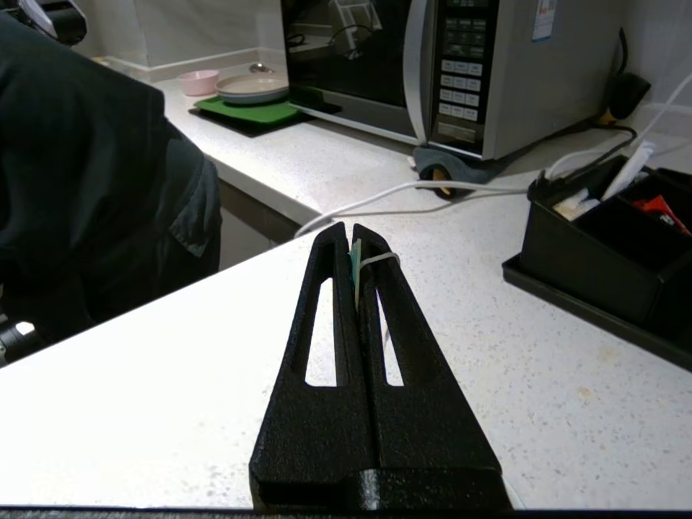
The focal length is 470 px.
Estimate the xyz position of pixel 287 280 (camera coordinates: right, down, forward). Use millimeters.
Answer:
(-63, 22, 493)

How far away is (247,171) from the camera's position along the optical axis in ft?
2.48

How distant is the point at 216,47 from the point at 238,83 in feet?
1.47

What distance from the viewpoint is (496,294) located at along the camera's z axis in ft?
1.53

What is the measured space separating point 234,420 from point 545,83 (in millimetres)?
616

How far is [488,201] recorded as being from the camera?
0.62 metres

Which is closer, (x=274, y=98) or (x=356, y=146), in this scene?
(x=356, y=146)

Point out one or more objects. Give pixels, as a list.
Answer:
- small pale-green paper tag [356, 260]

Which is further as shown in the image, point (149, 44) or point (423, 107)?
point (149, 44)

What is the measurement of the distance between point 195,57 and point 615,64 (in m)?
1.13

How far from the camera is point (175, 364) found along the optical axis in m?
0.39

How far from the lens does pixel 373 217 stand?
60.2 cm

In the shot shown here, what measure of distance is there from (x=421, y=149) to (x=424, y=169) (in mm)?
74

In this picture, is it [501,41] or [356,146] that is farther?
[356,146]

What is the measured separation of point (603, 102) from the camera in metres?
0.82

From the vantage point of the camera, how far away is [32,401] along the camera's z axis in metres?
0.36

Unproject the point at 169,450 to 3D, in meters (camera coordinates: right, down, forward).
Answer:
(-0.126, 0.136, 0.323)

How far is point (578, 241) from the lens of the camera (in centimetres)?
41.0
